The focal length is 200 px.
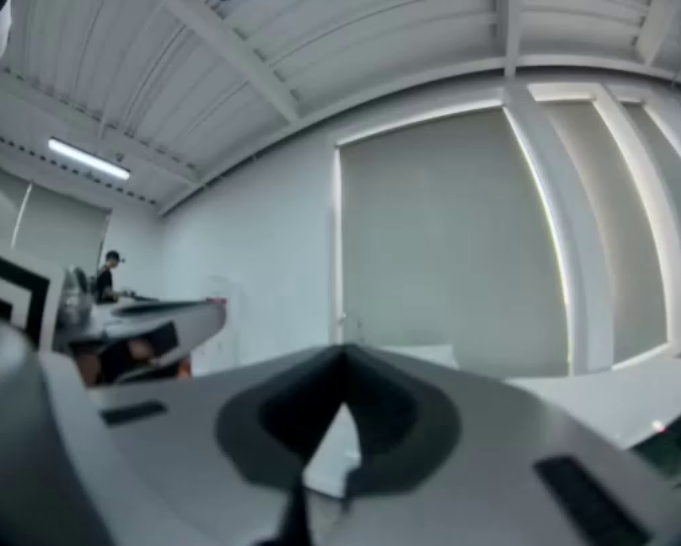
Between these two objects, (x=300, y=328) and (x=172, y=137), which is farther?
(x=172, y=137)

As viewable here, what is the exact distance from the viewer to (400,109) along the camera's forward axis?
1282 millimetres

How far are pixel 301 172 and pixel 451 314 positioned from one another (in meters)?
1.625

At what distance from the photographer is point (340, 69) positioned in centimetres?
116.3

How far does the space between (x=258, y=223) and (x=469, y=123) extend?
6.698 ft

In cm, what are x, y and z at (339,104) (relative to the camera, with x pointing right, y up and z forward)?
(-1.4, 140.5, 136.0)

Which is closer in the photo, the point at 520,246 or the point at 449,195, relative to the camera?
the point at 520,246

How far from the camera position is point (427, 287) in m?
1.258

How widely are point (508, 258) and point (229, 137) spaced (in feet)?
9.465

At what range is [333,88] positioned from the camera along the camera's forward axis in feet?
4.400

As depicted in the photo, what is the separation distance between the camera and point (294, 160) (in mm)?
1715

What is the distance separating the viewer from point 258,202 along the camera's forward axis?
6.098 ft

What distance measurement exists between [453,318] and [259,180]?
2.121 m

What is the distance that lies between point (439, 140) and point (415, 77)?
1.757 feet

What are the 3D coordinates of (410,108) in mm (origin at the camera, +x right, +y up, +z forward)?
(562, 1295, 1255)

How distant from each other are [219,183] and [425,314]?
9.305ft

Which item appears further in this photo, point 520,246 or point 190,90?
point 190,90

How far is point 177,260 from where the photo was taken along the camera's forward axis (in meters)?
2.629

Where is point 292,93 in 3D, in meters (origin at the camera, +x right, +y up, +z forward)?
(-0.443, 1.591, 1.382)

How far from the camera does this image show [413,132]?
1.387 metres

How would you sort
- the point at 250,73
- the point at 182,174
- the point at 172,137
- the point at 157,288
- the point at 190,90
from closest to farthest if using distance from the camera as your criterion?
the point at 250,73
the point at 190,90
the point at 172,137
the point at 182,174
the point at 157,288

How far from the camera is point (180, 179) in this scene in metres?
2.243

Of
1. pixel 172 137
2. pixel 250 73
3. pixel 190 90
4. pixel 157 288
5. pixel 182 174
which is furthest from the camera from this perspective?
pixel 157 288
